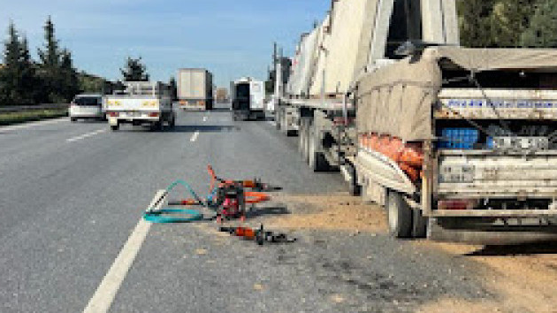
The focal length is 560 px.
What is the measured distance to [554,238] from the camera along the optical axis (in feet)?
19.5

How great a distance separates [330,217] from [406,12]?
14.5 feet

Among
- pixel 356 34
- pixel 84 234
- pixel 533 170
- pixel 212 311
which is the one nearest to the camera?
pixel 212 311

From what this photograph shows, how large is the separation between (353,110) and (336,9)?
202 inches

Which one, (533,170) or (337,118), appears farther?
(337,118)

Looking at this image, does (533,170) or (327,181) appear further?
(327,181)

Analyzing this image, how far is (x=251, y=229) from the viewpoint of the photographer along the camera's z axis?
695cm

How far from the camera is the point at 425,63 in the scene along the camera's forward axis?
5.86m

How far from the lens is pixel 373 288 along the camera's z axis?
197 inches

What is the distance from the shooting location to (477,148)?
6.01 metres

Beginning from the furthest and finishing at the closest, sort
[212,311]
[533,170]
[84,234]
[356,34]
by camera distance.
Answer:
[356,34], [84,234], [533,170], [212,311]

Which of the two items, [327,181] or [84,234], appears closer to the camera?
[84,234]

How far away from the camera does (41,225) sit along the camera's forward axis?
7329 millimetres

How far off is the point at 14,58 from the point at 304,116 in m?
42.0

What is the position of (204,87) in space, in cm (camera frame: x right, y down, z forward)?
(-726, -684, 5593)

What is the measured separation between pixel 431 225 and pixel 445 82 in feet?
5.00

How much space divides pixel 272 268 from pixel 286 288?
0.63 metres

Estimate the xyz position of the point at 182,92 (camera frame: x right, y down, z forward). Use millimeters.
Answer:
(-9481, -6342, 56273)

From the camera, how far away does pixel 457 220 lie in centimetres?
589

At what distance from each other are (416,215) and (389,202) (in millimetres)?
569

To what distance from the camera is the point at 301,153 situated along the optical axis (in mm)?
15307

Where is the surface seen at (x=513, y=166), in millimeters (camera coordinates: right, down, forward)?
(2454, 105, 5756)

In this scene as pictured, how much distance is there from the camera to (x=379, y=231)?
7.19 meters
